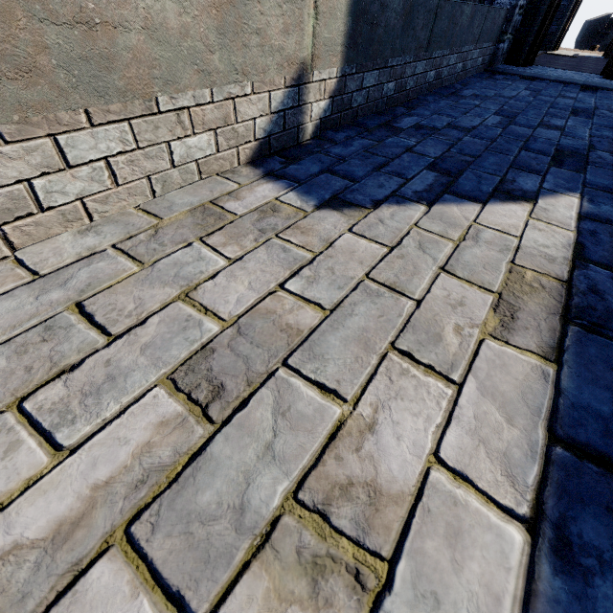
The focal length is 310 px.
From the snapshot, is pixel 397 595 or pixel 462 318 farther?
pixel 462 318

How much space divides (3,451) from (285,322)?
0.94 metres

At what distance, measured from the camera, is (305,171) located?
2.34 m

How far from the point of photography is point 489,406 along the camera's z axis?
41.6 inches

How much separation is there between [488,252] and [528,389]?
0.88 meters

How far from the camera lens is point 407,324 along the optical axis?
1.30m

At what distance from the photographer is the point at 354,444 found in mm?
945

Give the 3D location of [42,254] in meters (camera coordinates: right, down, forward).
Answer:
(-1.26, -0.25, 1.46)

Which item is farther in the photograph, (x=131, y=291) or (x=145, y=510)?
(x=131, y=291)

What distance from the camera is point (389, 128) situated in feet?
11.2

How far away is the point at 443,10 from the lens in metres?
4.01

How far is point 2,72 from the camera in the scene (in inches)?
46.4

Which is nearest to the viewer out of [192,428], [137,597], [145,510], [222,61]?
[137,597]

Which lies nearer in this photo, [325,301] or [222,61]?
[325,301]

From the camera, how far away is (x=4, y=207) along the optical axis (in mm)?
1367

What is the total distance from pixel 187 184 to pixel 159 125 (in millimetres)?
383

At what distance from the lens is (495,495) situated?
866mm

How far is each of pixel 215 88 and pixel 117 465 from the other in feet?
6.93

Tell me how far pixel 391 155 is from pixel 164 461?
281 centimetres

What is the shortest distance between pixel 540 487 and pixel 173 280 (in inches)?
60.5

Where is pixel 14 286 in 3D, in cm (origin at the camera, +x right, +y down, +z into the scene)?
(-124, -8, 131)

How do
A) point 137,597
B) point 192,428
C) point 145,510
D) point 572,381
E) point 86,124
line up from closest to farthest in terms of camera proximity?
point 137,597, point 145,510, point 192,428, point 572,381, point 86,124

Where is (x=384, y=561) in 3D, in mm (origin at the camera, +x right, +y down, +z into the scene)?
(194, 635, 763)
